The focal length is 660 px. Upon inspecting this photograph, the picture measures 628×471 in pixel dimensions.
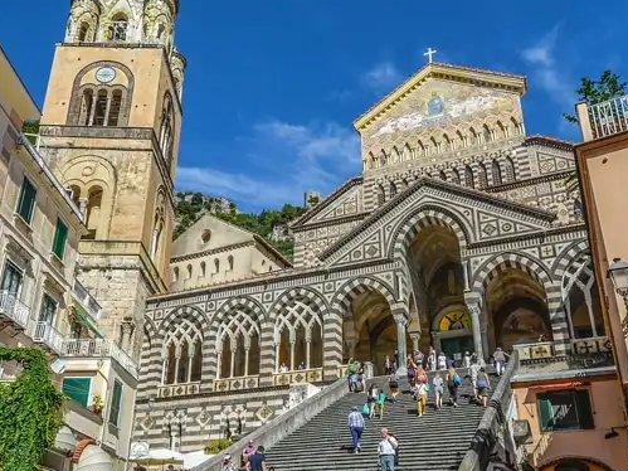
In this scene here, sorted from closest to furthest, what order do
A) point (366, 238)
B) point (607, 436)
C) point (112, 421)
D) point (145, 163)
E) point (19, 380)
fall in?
point (19, 380), point (607, 436), point (112, 421), point (366, 238), point (145, 163)

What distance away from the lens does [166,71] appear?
39057 millimetres

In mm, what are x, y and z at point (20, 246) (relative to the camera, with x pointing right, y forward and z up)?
(-8239, 18738, -275)

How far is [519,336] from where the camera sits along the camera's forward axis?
2932 centimetres

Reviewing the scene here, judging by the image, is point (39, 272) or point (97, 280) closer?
point (39, 272)

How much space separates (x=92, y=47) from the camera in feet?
125

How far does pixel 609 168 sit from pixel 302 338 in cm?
2035

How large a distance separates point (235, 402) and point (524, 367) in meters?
12.3

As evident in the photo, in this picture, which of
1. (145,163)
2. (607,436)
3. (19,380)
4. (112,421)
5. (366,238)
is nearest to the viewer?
(19,380)

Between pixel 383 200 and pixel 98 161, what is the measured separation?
1541 cm

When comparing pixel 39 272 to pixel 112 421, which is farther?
pixel 112 421

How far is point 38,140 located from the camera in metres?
35.3

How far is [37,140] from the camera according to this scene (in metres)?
35.3

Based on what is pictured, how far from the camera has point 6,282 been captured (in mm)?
18026

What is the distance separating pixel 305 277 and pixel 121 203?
10.6m

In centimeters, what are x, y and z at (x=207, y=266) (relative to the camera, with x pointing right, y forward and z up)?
(-691, 4307, -194)

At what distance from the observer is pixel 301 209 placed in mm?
69817

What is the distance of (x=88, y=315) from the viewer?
81.1ft

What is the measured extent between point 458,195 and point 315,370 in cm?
958

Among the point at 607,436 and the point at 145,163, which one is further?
the point at 145,163

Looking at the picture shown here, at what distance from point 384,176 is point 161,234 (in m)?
13.0

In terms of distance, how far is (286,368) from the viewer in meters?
30.1

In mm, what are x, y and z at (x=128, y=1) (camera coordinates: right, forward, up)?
(-11871, 41538, 14995)
